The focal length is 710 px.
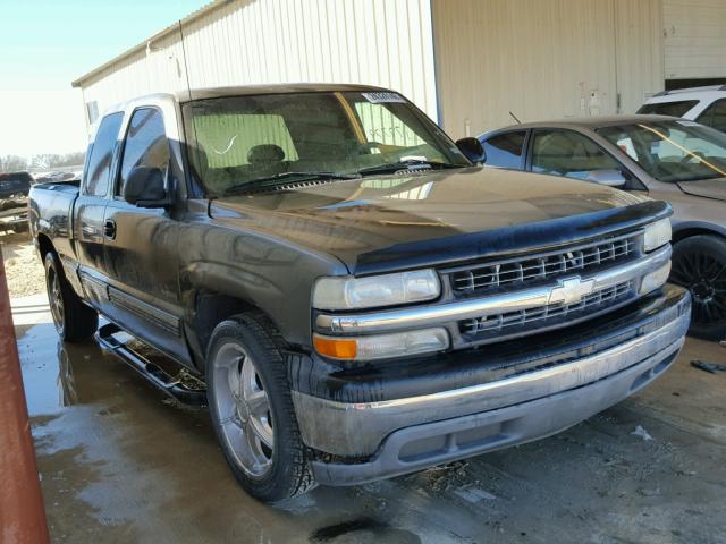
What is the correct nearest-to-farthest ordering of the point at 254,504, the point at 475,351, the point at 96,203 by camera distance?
the point at 475,351 < the point at 254,504 < the point at 96,203

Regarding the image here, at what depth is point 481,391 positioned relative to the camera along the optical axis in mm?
2406

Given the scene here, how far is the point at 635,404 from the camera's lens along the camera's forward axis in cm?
389

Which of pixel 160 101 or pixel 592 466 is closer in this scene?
pixel 592 466

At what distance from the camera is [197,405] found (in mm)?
3775

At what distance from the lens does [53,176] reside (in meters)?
16.7

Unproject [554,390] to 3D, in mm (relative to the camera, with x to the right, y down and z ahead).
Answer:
(685, 425, 2535)

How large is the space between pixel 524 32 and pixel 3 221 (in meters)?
12.9

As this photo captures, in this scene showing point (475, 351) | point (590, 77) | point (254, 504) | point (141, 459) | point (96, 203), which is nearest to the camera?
point (475, 351)

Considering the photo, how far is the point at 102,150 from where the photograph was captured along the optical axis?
4.95 meters

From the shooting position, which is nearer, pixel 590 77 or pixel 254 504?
pixel 254 504

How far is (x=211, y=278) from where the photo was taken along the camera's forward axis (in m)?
3.15

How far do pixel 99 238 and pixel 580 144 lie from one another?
3.72 meters

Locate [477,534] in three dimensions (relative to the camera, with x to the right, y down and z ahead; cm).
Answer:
(44, 102, 274)

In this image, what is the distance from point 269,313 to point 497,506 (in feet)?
4.09

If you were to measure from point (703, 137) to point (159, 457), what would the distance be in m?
4.82

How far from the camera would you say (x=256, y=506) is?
10.2 feet

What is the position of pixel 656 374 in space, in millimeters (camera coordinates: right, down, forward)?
(1273, 446, 3070)

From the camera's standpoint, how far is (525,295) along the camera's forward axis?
254cm

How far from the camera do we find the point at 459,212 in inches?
110

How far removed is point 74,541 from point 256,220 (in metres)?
1.56

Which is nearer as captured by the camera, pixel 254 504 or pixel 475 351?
pixel 475 351

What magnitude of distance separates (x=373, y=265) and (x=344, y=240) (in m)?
0.21
